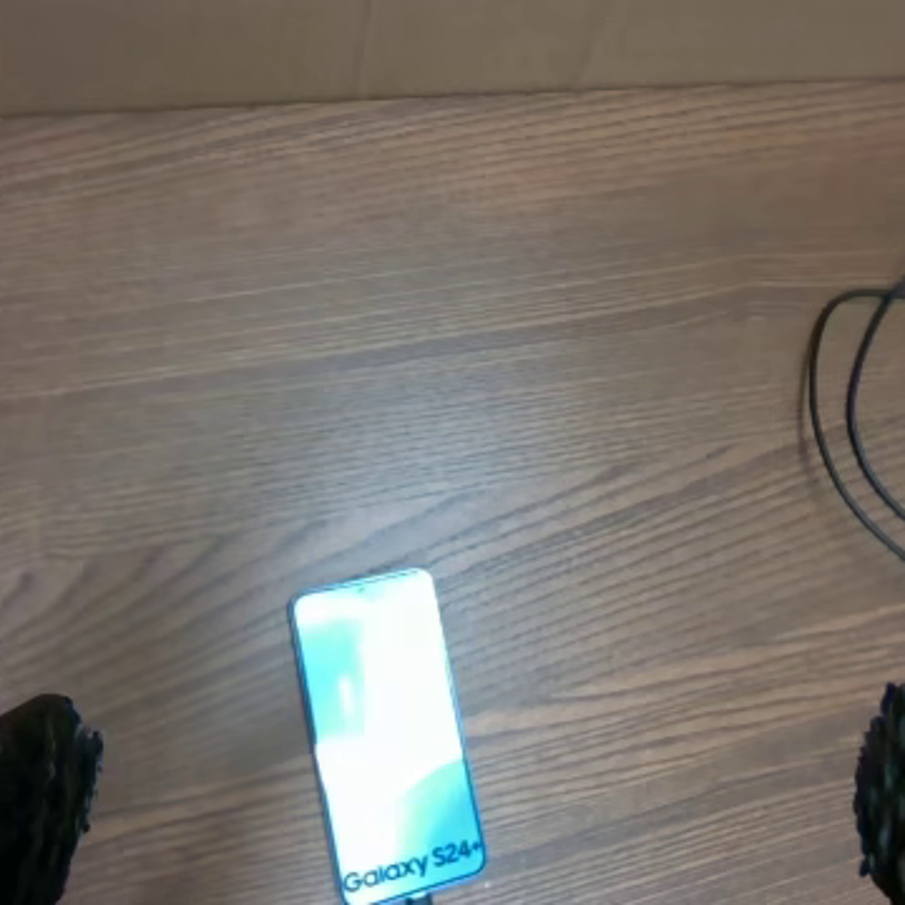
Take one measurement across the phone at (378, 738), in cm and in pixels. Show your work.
True size: about 7.6 cm
Edges: (315, 751), (461, 723)
Apparent size = sqrt((461 - 315)^2 + (751 - 723)^2) = 149 px
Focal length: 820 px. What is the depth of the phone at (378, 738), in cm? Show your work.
Depth = focal length * true size / apparent size = 820 * 7.6 / 149 = 41.8 cm
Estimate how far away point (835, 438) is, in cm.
53.8
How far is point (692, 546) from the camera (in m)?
0.50
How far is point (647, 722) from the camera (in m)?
0.46
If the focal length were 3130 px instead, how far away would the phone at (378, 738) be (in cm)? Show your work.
Depth = focal length * true size / apparent size = 3130 * 7.6 / 149 = 159.7 cm
